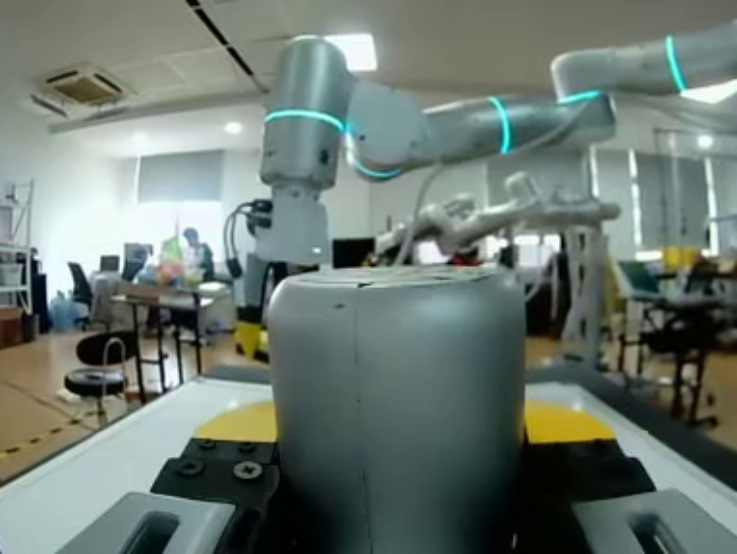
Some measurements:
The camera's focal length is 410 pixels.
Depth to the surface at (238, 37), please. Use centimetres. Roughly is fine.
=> About 267 centimetres.
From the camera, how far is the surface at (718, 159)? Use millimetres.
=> About 3410 millimetres.
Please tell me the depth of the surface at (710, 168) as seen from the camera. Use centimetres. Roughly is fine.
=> About 348 centimetres.
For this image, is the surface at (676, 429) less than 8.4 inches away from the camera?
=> Nope.
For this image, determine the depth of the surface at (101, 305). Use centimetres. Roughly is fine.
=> About 425 centimetres.
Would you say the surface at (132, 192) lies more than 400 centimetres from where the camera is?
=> Yep.
